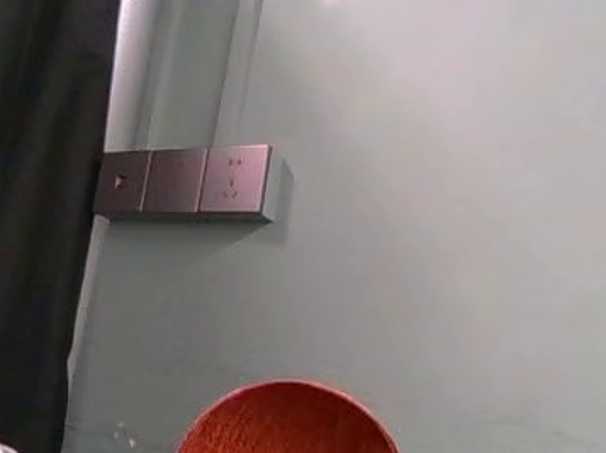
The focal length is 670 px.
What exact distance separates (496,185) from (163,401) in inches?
18.12

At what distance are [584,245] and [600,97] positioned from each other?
0.155m

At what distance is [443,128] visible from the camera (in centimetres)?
76.5

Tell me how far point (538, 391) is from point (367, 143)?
328 millimetres

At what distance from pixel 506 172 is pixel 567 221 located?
0.264ft

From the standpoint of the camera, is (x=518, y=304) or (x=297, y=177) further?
(x=297, y=177)

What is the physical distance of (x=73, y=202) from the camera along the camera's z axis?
0.874 meters

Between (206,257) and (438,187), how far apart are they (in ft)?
0.967

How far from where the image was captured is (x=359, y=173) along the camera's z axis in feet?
2.582

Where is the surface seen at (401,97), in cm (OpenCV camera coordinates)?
(11.2, -14.9, 79.5)

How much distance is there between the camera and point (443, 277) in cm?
71.5

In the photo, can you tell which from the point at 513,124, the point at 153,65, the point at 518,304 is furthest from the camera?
the point at 153,65

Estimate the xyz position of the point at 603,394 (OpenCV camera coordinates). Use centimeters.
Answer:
(27.2, 15.4, 62.8)

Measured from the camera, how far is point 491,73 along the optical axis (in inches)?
29.97

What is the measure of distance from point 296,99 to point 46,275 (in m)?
0.394

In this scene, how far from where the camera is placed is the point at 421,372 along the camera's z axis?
0.695 meters

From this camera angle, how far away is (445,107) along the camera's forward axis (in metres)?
0.771

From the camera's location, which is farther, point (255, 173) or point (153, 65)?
point (153, 65)

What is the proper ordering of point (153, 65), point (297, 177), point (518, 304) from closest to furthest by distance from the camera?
point (518, 304) < point (297, 177) < point (153, 65)

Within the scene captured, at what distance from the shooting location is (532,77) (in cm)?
74.2

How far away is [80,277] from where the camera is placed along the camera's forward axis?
2.891 ft

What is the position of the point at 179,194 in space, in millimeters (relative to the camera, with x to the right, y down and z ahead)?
(-155, -40, 824)
